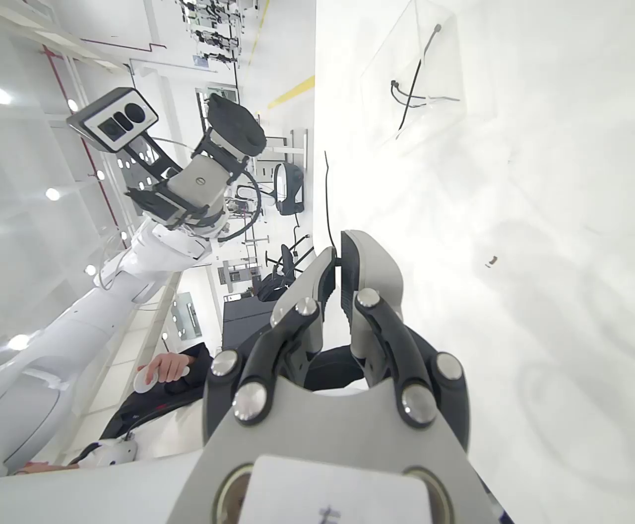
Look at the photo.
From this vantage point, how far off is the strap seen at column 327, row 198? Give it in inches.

19.5

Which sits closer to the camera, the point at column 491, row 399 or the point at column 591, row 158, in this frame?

point at column 591, row 158

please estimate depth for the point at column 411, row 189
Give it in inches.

9.9

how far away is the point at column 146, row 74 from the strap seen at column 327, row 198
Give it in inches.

268.8

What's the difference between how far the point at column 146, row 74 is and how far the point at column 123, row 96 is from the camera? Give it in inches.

176.9

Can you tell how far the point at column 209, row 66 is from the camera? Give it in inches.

195.5

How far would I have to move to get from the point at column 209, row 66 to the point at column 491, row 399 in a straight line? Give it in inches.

275.5

